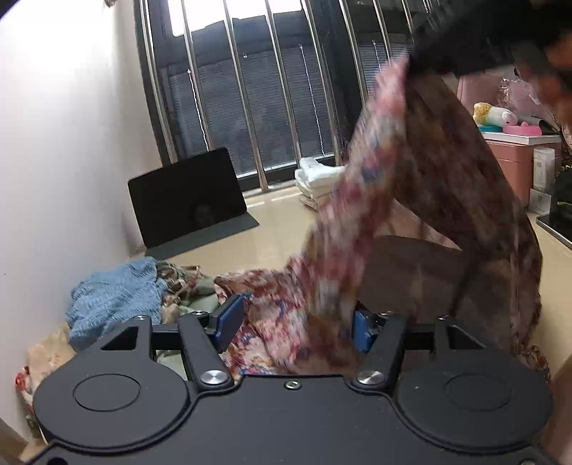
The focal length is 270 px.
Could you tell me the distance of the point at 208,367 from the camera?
0.207ft

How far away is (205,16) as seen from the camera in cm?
59.8

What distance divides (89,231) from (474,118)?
917 mm

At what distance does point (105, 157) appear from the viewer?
54.3 centimetres

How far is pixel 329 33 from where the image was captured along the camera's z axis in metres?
0.719

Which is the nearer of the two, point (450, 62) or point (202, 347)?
point (202, 347)

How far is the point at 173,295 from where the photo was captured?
0.344 m

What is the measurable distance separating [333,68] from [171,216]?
27.93 inches

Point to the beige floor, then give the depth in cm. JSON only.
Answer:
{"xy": [272, 236], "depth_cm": 52.8}

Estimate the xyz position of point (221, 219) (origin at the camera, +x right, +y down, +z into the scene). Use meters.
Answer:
(-0.184, -0.043, 0.674)

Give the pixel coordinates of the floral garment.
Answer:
[358,229]

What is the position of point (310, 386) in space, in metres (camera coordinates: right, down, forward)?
(0.004, 0.037, 0.058)

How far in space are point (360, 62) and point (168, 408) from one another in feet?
3.124

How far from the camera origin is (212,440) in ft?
0.127

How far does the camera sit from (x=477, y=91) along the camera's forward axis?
0.537 m

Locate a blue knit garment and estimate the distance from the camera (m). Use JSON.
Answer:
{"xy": [114, 297], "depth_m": 0.299}

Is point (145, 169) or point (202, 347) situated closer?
point (202, 347)

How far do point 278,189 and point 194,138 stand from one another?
0.326m

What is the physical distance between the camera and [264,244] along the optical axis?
0.502 metres

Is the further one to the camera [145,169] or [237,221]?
[145,169]
